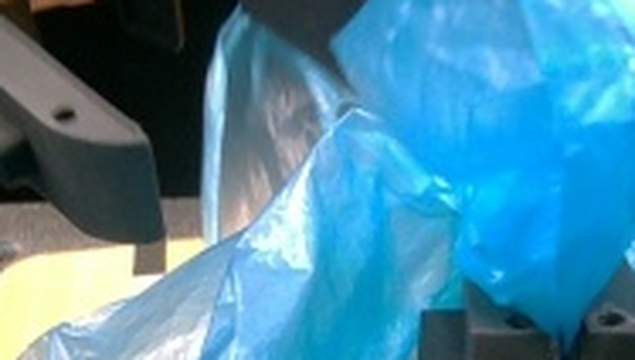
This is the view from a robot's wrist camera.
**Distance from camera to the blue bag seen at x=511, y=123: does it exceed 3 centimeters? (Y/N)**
Y

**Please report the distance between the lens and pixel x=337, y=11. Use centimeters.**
14.0

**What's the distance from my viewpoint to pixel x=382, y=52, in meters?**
0.101

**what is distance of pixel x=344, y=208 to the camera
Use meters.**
0.130

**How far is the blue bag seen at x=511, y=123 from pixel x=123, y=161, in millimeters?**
63

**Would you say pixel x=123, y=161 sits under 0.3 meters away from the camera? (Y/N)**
Y

